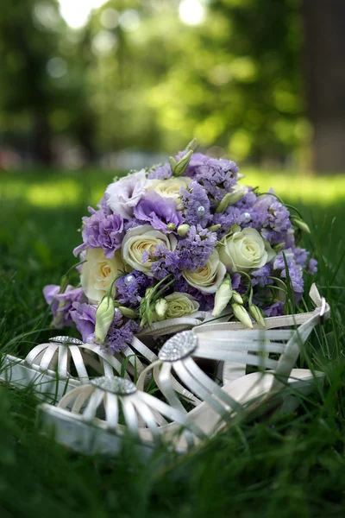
more remote of the white strappy sandal seen at (194,382) and the purple flower seen at (102,232) = the purple flower
the green flower bud seen at (103,318) camera range = 693 millimeters
true distance pixel (136,219) to the white rose seen at (245,250) = 102 millimeters
pixel (124,318) distance to camera = 745 millimeters
nearer of the rhinestone shoe embellishment seen at (115,385) and pixel (103,270) = the rhinestone shoe embellishment seen at (115,385)
depth at the white rose seen at (245,250) = 751 millimeters
distance camera to pixel (136,219) = 750 millimeters
camera range to pixel (109,385) = 636 millimeters
